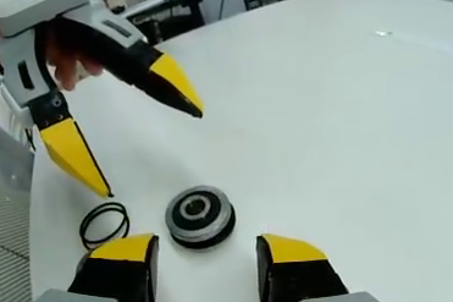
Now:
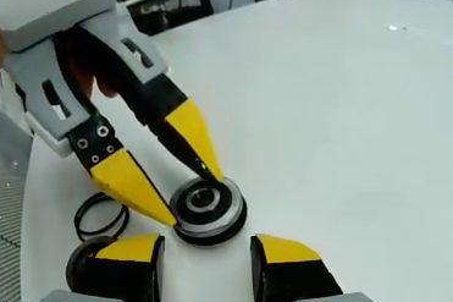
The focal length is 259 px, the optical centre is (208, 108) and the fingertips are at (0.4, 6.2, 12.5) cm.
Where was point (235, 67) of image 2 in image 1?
[225, 79]
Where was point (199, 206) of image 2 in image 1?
[192, 213]
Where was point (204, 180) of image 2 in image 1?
[196, 190]
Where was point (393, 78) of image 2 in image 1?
[380, 83]
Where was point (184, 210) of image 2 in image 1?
[179, 218]
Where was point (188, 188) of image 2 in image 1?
[182, 198]
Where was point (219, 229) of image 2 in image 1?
[210, 234]
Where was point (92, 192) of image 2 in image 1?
[94, 202]
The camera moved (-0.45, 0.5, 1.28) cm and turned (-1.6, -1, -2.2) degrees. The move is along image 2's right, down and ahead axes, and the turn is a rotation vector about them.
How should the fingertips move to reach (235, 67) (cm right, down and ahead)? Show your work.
Match in image 1: (225, 79)
Lens distortion: small
Without the rotation = (225, 79) rotated by (1.6, 1, 2.2) degrees = (231, 72)
Shift in y = 72 - 67 = 5 px, too small to triangulate
Depth ≈ 33.0 cm
Right of the camera = (x - centre x) * depth / focal length = (235 - 208) * 33.0 / 259 = 3.4 cm
Down from the camera = (y - centre y) * depth / focal length = (67 - 108) * 33.0 / 259 = -5.2 cm
From the fingertips = (right, down, depth) - fingertips = (3.4, -5.2, 33.0) - (0.4, 6.2, 12.5) = (3.0, -11.4, 20.5) cm
Would the fingertips close on that exact spot? no
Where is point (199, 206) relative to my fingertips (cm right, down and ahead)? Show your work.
Match in image 1: (192, 213)
Lens distortion: small
Without the rotation = (192, 213) rotated by (1.6, 1, 2.2) degrees = (193, 204)
Shift in x = 193 - 199 = -6 px, too small to triangulate
Depth ≈ 13.2 cm
Right of the camera ≈ -0.5 cm
Down from the camera ≈ 5.2 cm
From the fingertips = (right, down, depth) - fingertips = (-0.5, 5.2, 13.2) - (0.4, 6.2, 12.5) = (-0.9, -1.0, 0.7) cm
Would the fingertips close on that exact spot? maybe
